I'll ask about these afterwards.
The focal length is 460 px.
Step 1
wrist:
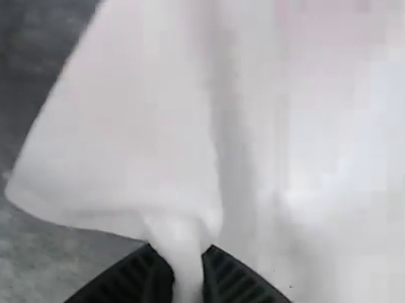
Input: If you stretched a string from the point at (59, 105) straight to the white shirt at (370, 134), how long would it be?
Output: I'd say 0.087 m.
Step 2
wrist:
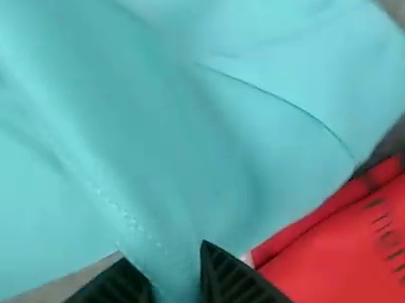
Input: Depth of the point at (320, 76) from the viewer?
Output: 0.212 m.
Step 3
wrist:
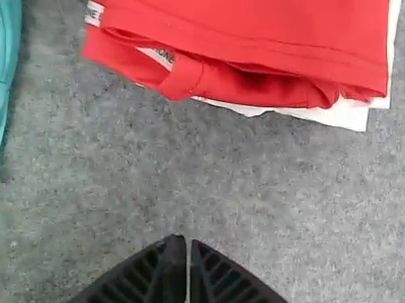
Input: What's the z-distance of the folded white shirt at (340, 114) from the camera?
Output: Roughly 0.270 m.
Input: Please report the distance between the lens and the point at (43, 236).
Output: Looks like 0.242 m.
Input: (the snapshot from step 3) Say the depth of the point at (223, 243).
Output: Depth: 0.265 m.
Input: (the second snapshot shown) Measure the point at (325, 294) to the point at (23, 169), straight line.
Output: The distance is about 0.163 m.
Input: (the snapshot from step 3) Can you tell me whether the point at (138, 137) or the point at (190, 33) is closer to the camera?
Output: It's the point at (190, 33).
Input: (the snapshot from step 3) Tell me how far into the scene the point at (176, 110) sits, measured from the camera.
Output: Approximately 0.256 m.
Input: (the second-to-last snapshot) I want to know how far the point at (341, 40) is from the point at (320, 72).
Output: They're about 0.017 m apart.
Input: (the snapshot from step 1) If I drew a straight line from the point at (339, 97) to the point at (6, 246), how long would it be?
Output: The distance is about 0.116 m.
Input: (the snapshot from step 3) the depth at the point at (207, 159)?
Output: About 0.261 m.
